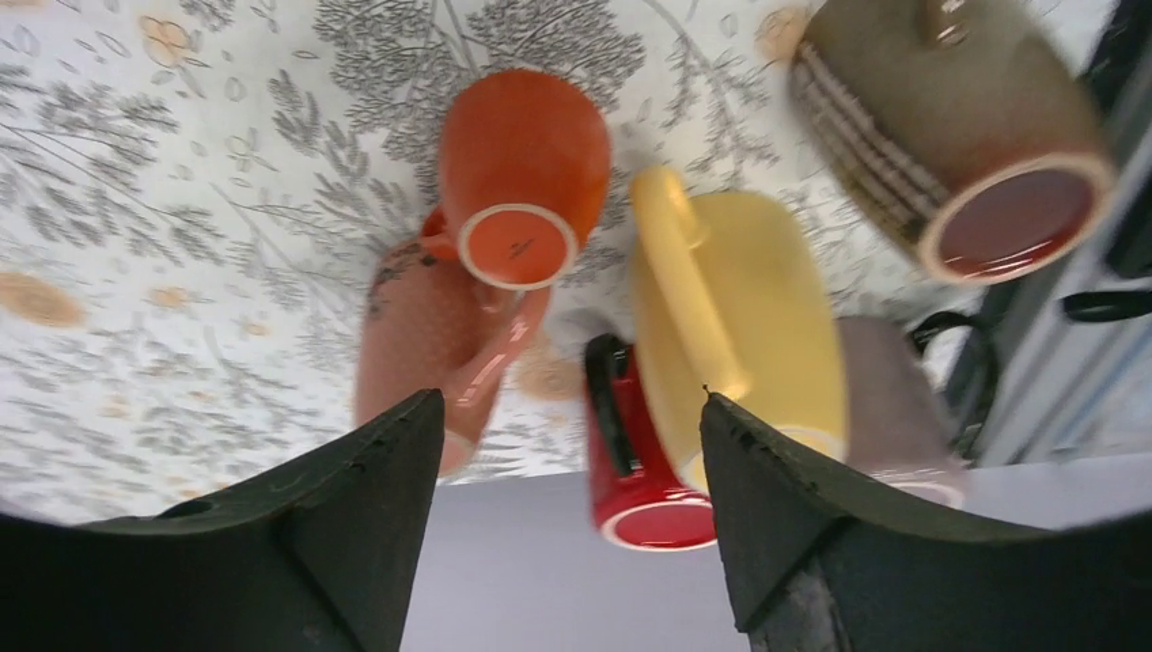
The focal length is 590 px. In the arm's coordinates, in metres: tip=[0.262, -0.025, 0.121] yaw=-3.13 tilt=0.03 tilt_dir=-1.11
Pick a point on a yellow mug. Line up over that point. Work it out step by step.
Yellow mug: pixel (741, 313)
Going straight down, the gripper lands at: (574, 246)
Gap right in the image ≈ 0.057 m
Gap up in the image ≈ -0.020 m
Image right, in the arm's axes = (cos(yaw), sin(yaw)) = (cos(-3.13), sin(-3.13)) = (-1.000, -0.012)
Image up, in the arm's axes = (-sin(yaw), cos(yaw)) = (0.012, -1.000)
Move = gap right · image right + gap up · image up = 0.057 · (-1.000, -0.012) + (-0.020) · (0.012, -1.000) = (-0.057, 0.019) m
Target = tip + move = (0.262, -0.025) + (-0.057, 0.019) = (0.205, -0.006) m
Distance to move = √((-0.057)² + 0.019²) = 0.060 m
Lined up before the move (within 0.02 m)? 0.060 ≥ 0.02, so no
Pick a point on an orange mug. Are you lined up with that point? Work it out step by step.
Orange mug: pixel (523, 170)
Going straight down, the gripper lands at: (574, 246)
Gap right in the image ≈ -0.015 m
Gap up in the image ≈ 0.024 m
Image right, in the arm's axes = (cos(yaw), sin(yaw)) = (cos(-3.13), sin(-3.13)) = (-1.000, -0.012)
Image up, in the arm's axes = (-sin(yaw), cos(yaw)) = (0.012, -1.000)
Move = gap right · image right + gap up · image up = -0.015 · (-1.000, -0.012) + 0.024 · (0.012, -1.000) = (0.015, -0.024) m
Target = tip + move = (0.262, -0.025) + (0.015, -0.024) = (0.277, -0.049) m
Distance to move = √(0.015² + (-0.024)²) = 0.028 m
Lined up (within 0.02 m)? 0.028 ≥ 0.02, so no
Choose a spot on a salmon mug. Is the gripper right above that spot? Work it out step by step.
Salmon mug: pixel (435, 340)
Going straight down, the gripper lands at: (574, 246)
Gap right in the image ≈ -0.053 m
Gap up in the image ≈ -0.043 m
Image right, in the arm's axes = (cos(yaw), sin(yaw)) = (cos(-3.13), sin(-3.13)) = (-1.000, -0.012)
Image up, in the arm's axes = (-sin(yaw), cos(yaw)) = (0.012, -1.000)
Move = gap right · image right + gap up · image up = -0.053 · (-1.000, -0.012) + (-0.043) · (0.012, -1.000) = (0.052, 0.044) m
Target = tip + move = (0.262, -0.025) + (0.052, 0.044) = (0.314, 0.019) m
Distance to move = √(0.052² + 0.044²) = 0.068 m
Lined up (within 0.02 m)? 0.068 ≥ 0.02, so no
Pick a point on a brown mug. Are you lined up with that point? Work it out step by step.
Brown mug: pixel (951, 136)
Going straight down, the gripper lands at: (574, 246)
Gap right in the image ≈ 0.090 m
Gap up in the image ≈ 0.052 m
Image right, in the arm's axes = (cos(yaw), sin(yaw)) = (cos(-3.13), sin(-3.13)) = (-1.000, -0.012)
Image up, in the arm's axes = (-sin(yaw), cos(yaw)) = (0.012, -1.000)
Move = gap right · image right + gap up · image up = 0.090 · (-1.000, -0.012) + 0.052 · (0.012, -1.000) = (-0.089, -0.053) m
Target = tip + move = (0.262, -0.025) + (-0.089, -0.053) = (0.173, -0.078) m
Distance to move = √((-0.089)² + (-0.053)²) = 0.104 m
Lined up (within 0.02 m)? 0.104 ≥ 0.02, so no
